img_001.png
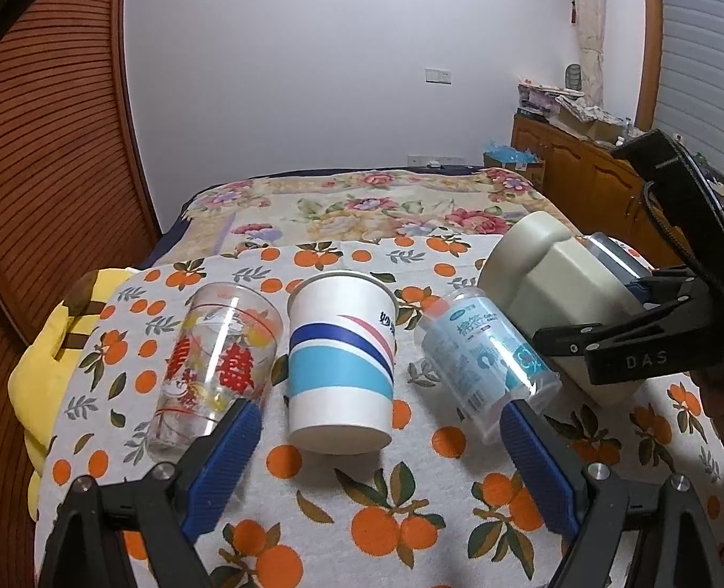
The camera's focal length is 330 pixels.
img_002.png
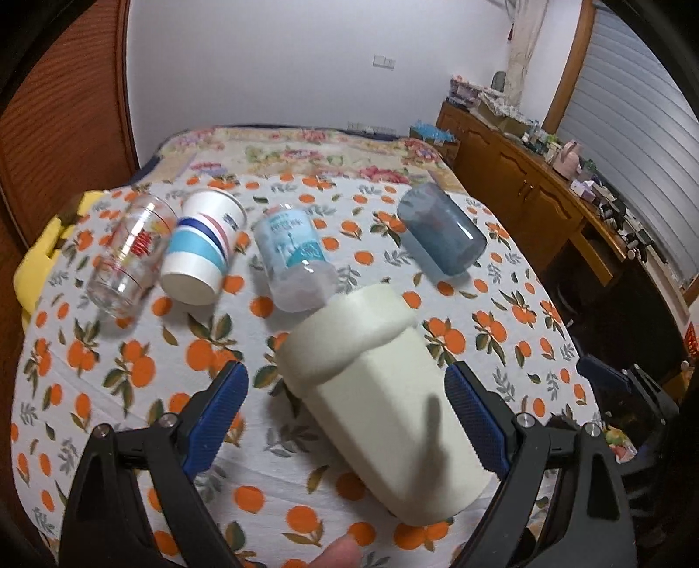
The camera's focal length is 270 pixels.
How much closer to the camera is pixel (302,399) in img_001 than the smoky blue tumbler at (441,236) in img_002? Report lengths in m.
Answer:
0.122 m.
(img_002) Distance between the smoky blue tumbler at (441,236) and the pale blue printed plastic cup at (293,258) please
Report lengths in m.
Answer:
0.160 m.
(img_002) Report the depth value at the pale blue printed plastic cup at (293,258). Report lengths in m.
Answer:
0.193 m.
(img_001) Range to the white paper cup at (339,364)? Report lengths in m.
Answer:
0.150 m.
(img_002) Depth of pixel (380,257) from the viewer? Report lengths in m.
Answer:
0.291 m.
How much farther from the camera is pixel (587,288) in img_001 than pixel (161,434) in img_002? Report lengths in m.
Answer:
0.110 m.
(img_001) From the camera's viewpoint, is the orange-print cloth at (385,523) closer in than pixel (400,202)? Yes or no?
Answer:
Yes.
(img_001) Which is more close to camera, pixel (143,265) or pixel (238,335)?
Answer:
Pixel (238,335).
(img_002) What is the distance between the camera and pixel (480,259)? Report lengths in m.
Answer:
0.331 m.
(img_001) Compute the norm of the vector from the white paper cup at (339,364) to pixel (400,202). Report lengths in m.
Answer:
0.995 m.
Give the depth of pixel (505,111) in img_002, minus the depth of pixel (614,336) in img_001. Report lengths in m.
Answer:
1.108 m.
